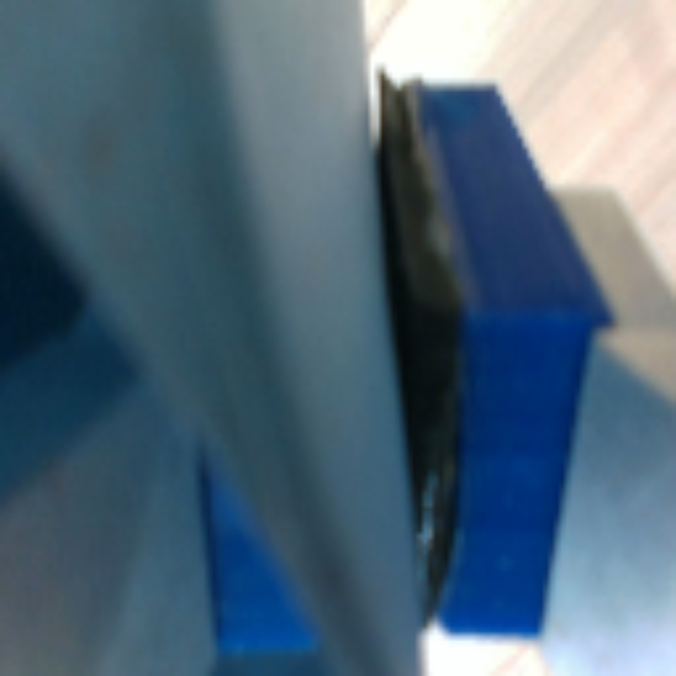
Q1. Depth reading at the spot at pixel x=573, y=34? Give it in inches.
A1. 10.9

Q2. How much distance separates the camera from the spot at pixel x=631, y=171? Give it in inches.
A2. 12.0

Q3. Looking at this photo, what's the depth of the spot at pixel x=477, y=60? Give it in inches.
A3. 10.9

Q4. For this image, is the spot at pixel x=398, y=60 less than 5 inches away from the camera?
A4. no

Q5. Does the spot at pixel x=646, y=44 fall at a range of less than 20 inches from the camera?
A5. yes

